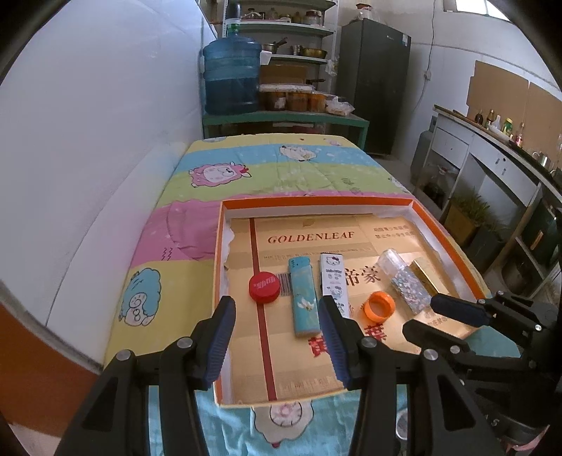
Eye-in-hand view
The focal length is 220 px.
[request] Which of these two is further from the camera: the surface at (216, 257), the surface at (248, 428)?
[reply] The more distant is the surface at (216, 257).
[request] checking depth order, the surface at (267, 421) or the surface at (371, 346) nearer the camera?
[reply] The surface at (371, 346) is closer.
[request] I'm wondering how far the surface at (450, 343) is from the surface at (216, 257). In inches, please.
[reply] roughly 7.9 inches
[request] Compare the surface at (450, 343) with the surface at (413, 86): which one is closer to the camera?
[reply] the surface at (450, 343)
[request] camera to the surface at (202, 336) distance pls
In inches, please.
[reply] The surface at (202, 336) sits about 3.2 inches away.
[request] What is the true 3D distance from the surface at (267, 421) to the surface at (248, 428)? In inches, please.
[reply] approx 0.6 inches
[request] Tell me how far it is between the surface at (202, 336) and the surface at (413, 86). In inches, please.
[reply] ~100.5 inches
